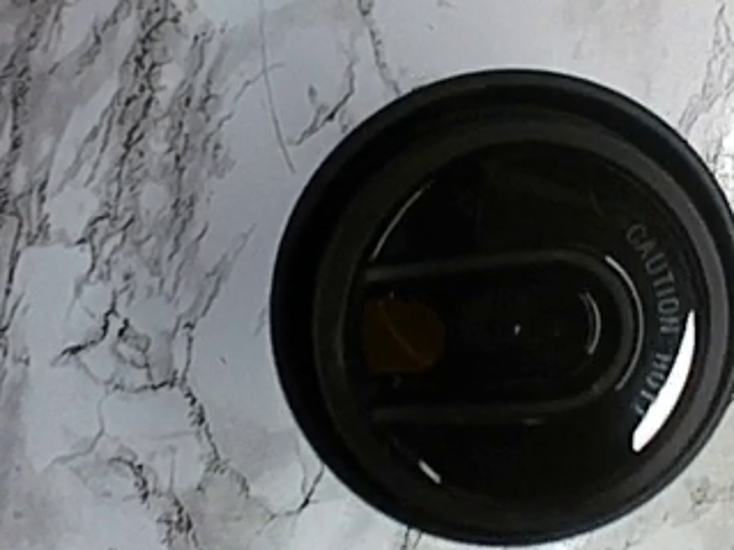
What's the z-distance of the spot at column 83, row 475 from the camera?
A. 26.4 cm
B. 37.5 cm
A. 26.4 cm
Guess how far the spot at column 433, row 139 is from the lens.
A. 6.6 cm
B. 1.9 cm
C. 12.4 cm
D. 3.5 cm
C. 12.4 cm
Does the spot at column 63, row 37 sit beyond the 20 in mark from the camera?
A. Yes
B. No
B. No
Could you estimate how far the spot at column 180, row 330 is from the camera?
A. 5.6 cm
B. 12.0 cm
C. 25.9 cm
C. 25.9 cm
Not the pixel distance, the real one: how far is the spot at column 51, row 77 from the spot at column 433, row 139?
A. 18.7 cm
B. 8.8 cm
A. 18.7 cm
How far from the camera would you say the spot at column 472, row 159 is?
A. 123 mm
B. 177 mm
A. 123 mm
